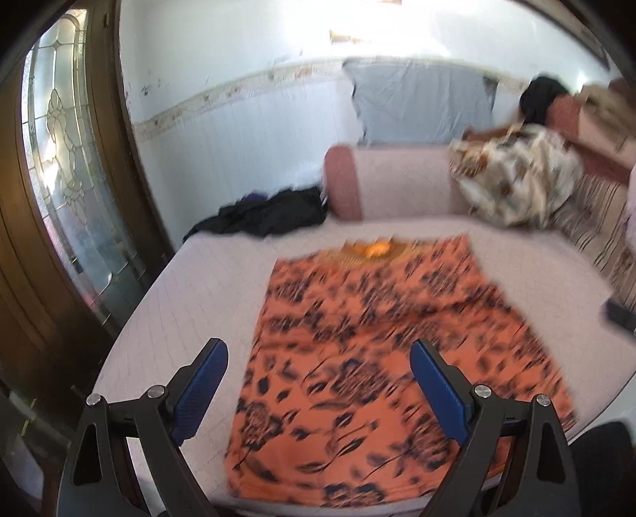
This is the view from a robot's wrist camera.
Which is further off, the surface at (231,122) or the surface at (150,347)?
A. the surface at (231,122)
B. the surface at (150,347)
A.
i need the depth for the surface at (382,170)
A. 149 millimeters
B. 324 millimeters
C. 702 millimeters
C.
Need the closer of the surface at (427,330) and the surface at (131,127) to the camera.
A. the surface at (427,330)
B. the surface at (131,127)
A.
Based on this photo, what's the distance between the surface at (359,290) and the surface at (150,347)?
A. 707 millimeters
B. 439 millimeters
B.
Which of the surface at (334,135) or the surface at (359,290) is the shorter distance from the camera?
A. the surface at (359,290)
B. the surface at (334,135)
A.
